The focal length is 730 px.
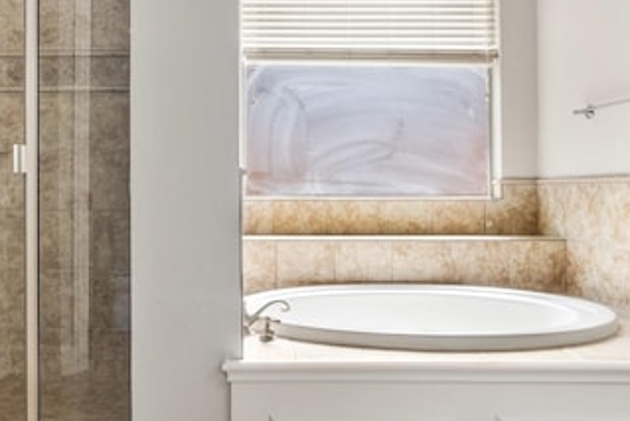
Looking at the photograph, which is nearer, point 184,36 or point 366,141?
point 184,36

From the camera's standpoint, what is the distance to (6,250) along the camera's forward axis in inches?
84.5

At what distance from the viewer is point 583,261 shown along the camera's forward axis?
10.2 ft

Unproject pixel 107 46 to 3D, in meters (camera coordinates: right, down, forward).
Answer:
(-0.62, -0.49, 2.13)

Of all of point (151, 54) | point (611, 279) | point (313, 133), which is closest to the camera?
point (151, 54)

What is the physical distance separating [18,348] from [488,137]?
7.58ft

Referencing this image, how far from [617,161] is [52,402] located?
2.21 m

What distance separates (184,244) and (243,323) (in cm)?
33

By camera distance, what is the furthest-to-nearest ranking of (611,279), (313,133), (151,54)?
(313,133) → (611,279) → (151,54)

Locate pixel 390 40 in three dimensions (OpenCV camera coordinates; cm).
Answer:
(34, -79, 341)

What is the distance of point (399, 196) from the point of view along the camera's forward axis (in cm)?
339

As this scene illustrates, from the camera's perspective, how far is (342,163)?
136 inches

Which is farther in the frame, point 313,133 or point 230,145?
point 313,133

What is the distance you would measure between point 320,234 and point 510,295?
2.79 ft

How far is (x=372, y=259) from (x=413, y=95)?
2.76ft

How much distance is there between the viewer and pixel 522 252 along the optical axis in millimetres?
3242

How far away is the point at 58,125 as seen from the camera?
2.12m

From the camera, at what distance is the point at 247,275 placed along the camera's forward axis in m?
3.13

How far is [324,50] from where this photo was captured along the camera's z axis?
337 centimetres

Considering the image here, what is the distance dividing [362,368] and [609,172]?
1523 millimetres

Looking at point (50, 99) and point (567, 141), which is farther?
point (567, 141)

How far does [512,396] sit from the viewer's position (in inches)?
78.8

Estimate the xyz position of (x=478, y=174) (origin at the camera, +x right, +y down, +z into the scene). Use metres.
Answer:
(0.76, -0.17, 3.51)
